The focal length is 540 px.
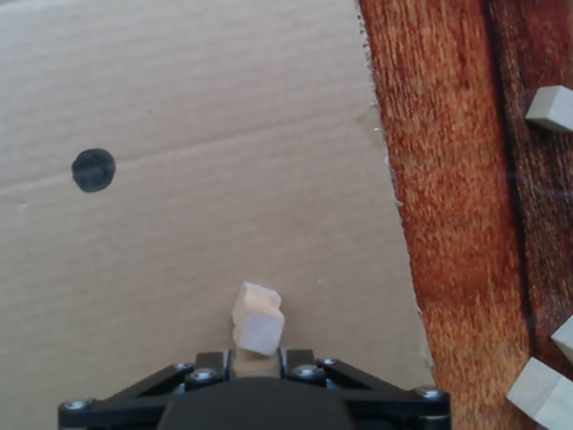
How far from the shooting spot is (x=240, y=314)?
0.271 metres

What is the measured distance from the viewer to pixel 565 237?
337 millimetres

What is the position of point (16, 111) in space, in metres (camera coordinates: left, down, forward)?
(0.135, -0.051, 0.264)

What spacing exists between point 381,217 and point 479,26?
0.123 m

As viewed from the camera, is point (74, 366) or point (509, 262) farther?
point (509, 262)

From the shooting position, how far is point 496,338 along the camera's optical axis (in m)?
0.335

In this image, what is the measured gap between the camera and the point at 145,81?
0.274 metres

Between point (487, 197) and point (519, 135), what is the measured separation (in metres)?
0.041

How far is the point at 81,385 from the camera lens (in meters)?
0.284

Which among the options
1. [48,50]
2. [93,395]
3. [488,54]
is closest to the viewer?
[48,50]

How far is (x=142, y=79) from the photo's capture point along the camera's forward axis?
0.274m

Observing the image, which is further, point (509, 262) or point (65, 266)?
point (509, 262)

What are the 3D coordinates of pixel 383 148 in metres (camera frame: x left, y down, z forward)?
(-0.055, -0.037, 0.305)

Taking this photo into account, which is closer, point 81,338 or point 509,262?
point 81,338

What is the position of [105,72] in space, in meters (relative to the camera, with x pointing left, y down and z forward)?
(0.092, -0.072, 0.270)

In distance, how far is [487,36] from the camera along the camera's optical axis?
315mm

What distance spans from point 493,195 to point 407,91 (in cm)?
8.1

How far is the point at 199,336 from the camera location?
293 millimetres

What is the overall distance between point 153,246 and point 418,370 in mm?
171

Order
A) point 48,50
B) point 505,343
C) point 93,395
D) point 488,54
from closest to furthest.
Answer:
point 48,50, point 93,395, point 488,54, point 505,343

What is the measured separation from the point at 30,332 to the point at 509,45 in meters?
0.309

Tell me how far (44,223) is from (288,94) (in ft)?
0.471

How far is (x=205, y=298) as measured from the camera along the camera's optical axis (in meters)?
0.291
